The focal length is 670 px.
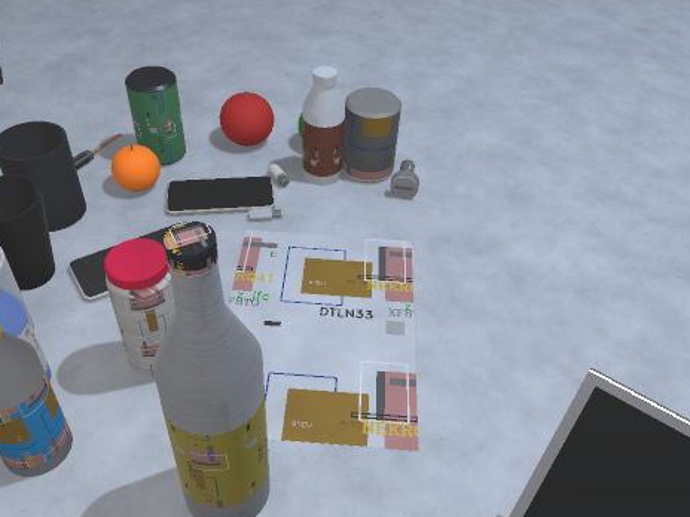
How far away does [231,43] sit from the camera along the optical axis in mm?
1210

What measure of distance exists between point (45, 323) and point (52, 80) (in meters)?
0.540

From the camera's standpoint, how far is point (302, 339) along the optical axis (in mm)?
720

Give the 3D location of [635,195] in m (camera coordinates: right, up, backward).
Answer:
(0.403, 0.088, -0.937)

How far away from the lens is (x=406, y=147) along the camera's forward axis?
995mm

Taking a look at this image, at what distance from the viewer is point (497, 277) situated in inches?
31.72

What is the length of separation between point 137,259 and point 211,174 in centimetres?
35.4

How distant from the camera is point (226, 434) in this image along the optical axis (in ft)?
1.529

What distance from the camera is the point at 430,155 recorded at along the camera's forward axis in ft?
3.228

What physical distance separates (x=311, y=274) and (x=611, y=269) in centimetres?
36.8

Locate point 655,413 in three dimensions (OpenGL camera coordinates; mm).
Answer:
(219, -110, -476)

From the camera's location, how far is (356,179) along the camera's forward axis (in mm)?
924

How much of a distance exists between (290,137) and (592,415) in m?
0.643

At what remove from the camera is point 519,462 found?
627 millimetres

